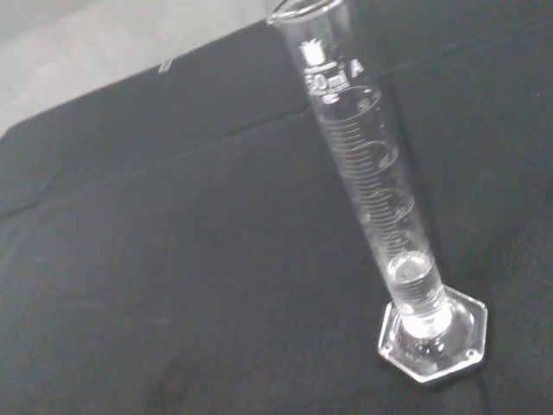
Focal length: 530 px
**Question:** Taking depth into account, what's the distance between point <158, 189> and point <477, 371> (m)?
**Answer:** 0.383

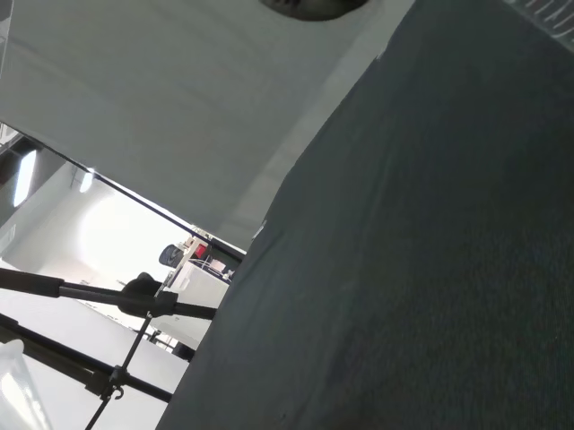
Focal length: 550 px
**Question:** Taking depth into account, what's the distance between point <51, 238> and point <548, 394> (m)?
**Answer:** 7.885

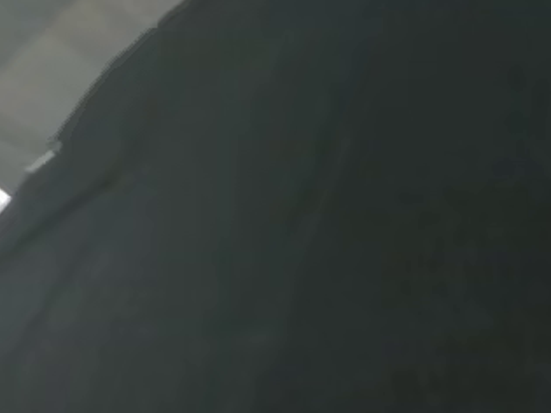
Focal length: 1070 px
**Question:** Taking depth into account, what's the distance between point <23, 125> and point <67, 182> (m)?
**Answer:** 1.643

